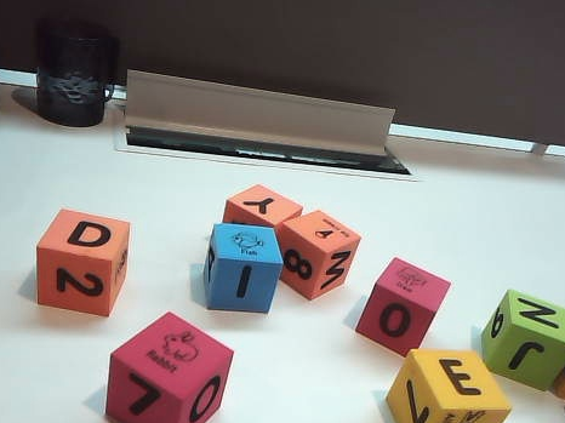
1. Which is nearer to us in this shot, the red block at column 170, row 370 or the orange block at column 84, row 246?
the red block
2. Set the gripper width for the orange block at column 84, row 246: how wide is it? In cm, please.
about 6.5 centimeters
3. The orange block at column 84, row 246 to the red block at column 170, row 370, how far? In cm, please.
about 12.3 centimeters
